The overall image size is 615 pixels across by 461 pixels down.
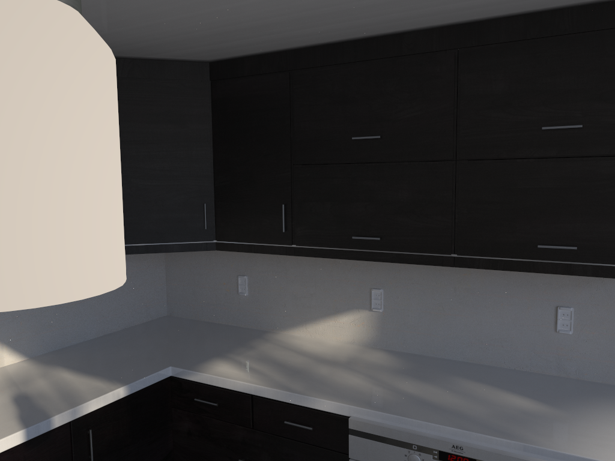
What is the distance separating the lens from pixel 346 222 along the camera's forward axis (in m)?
2.26

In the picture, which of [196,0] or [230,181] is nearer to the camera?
[196,0]

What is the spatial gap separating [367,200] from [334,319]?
2.53 feet

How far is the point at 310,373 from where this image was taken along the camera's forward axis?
2.28 m

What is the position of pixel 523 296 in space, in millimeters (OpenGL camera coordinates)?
(915, -246, -2256)

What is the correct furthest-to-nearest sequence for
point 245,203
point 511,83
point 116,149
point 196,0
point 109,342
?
1. point 109,342
2. point 245,203
3. point 511,83
4. point 196,0
5. point 116,149

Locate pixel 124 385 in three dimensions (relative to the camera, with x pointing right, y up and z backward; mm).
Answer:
(-748, -599, -2178)

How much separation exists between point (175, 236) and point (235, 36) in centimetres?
98

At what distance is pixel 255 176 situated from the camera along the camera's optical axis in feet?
8.10

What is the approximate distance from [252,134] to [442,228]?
3.20 ft

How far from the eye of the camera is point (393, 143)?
83.7 inches

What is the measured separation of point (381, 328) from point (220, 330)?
923 mm

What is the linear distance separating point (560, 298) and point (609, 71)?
913 millimetres

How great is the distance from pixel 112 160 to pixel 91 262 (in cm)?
5

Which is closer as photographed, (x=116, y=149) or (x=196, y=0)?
(x=116, y=149)

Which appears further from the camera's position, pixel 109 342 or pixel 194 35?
pixel 109 342

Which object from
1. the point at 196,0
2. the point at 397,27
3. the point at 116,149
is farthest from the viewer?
the point at 397,27

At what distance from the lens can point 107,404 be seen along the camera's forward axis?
2.11 m

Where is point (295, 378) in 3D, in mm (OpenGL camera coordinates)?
(-49, -585, -2229)

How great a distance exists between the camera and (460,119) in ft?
6.51

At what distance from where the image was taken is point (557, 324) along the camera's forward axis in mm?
2202

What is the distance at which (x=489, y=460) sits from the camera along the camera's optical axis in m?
1.69

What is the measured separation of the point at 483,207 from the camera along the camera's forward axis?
1.98m
